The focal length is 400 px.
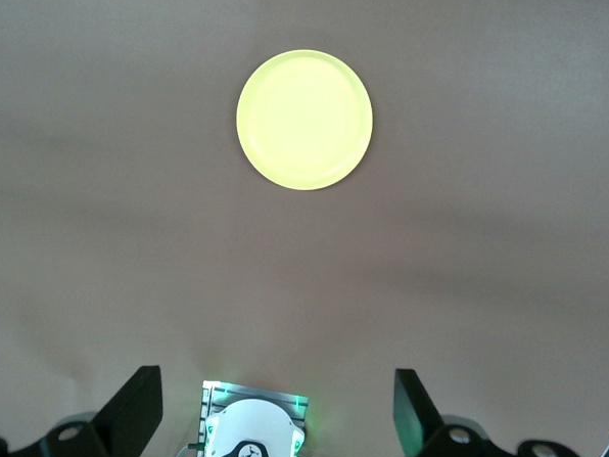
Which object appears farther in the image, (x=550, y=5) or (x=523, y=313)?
(x=523, y=313)

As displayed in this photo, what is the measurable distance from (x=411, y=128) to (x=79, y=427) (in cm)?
52.5

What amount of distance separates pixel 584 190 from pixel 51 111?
0.775 meters

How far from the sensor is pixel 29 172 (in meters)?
0.595

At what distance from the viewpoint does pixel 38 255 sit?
641mm

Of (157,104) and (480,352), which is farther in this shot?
(480,352)

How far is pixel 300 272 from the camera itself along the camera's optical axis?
62.9cm

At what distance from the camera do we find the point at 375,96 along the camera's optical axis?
1.765 ft

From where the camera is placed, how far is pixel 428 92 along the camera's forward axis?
53.3cm

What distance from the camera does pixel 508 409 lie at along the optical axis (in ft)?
2.285

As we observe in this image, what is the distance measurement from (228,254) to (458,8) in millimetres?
465

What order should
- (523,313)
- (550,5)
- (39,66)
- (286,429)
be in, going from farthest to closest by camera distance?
(286,429)
(523,313)
(39,66)
(550,5)

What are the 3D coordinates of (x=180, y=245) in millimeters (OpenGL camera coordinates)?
(-196, -27, -624)

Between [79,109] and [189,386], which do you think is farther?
[189,386]

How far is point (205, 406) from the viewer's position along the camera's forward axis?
73.1cm

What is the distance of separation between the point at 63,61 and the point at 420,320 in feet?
2.140

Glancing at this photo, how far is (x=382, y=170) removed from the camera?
570mm

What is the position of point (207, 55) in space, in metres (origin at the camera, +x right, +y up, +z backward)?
(-0.129, 0.231, -0.531)

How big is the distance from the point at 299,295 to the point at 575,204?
43.6 centimetres

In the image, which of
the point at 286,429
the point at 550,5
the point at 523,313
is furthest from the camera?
the point at 286,429

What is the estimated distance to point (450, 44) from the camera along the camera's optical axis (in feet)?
1.679

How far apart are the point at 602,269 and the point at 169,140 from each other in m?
0.684

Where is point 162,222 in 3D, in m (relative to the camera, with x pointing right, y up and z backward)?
(-0.219, 0.009, -0.613)
